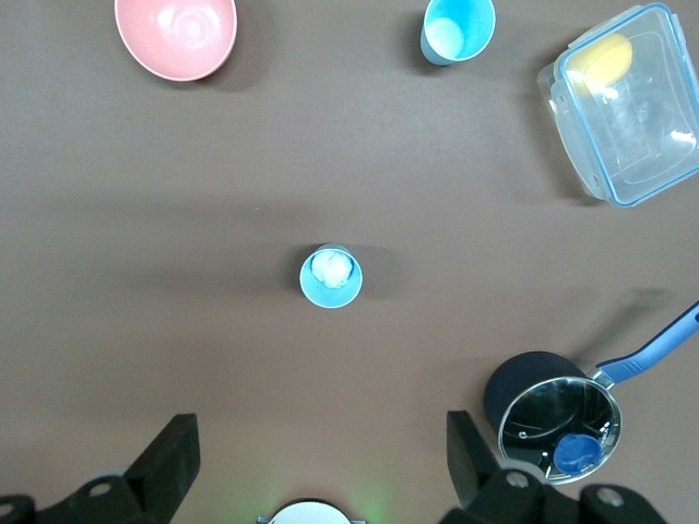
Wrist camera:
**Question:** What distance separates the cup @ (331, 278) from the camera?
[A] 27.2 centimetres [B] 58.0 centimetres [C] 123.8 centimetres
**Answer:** B

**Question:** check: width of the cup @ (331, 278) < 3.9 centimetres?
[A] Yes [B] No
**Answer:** B

